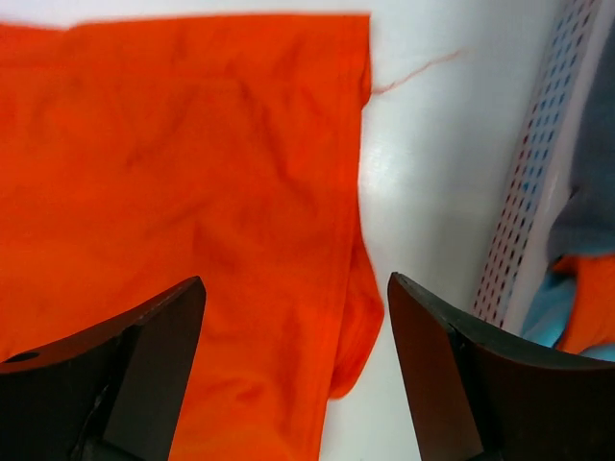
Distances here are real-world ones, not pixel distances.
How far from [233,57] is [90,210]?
142mm

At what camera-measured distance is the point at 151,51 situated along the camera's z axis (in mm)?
244

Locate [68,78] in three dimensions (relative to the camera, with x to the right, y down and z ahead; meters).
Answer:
(-0.154, -0.099, 0.240)

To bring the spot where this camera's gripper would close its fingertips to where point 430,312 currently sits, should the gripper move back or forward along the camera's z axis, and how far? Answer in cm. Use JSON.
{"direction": "back", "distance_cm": 4.9}

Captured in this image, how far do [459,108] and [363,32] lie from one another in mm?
87

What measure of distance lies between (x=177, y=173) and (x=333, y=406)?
0.760 ft

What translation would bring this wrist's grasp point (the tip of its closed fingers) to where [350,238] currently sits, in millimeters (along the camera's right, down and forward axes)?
(35, -15, 129)

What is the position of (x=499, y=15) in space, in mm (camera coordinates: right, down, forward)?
(130, -149, 257)

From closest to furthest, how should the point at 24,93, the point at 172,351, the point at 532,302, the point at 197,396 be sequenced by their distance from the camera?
the point at 172,351 → the point at 532,302 → the point at 24,93 → the point at 197,396

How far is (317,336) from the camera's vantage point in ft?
0.95

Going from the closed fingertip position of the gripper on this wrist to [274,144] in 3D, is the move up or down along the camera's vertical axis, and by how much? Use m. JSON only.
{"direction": "up", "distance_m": 0.081}

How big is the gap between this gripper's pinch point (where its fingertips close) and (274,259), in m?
0.13

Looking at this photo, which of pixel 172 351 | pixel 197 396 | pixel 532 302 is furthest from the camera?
pixel 197 396

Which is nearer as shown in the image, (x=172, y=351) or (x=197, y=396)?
(x=172, y=351)

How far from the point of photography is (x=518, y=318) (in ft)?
0.68

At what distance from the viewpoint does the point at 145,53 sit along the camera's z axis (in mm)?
244

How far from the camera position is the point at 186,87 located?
0.814 ft

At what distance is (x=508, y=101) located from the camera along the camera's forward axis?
0.27m

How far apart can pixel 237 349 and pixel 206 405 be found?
0.185 ft

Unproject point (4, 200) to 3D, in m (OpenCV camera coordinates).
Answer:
(-0.208, -0.023, 0.256)

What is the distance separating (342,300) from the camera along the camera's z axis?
0.932 ft

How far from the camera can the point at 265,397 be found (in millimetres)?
302

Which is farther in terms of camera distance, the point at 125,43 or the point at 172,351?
the point at 125,43

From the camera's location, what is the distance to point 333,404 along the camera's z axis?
0.33 metres

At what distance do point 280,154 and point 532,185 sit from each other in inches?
6.45

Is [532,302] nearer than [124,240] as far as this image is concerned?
Yes

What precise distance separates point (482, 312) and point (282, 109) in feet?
0.66
